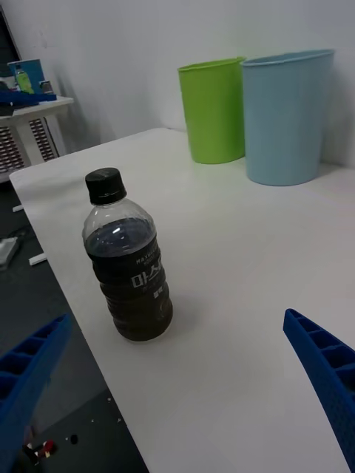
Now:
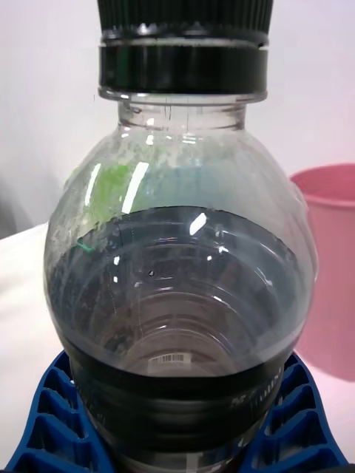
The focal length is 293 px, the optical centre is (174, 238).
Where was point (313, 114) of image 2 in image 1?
out of view
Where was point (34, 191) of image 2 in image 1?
[125, 105]
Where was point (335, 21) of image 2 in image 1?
out of view
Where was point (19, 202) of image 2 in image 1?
[109, 118]
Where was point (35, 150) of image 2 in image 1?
[131, 60]
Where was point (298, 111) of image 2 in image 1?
out of view
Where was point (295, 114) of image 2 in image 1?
out of view
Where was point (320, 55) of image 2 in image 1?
out of view
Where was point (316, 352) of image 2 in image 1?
out of view
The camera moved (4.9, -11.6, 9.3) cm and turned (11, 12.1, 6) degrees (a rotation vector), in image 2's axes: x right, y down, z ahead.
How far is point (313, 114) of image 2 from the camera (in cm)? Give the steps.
Match in image 1: out of view, so can't triangulate
Estimated depth ≈ 42.2 cm
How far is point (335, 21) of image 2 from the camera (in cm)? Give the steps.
Match in image 1: out of view, so can't triangulate
Estimated depth ≈ 36.5 cm
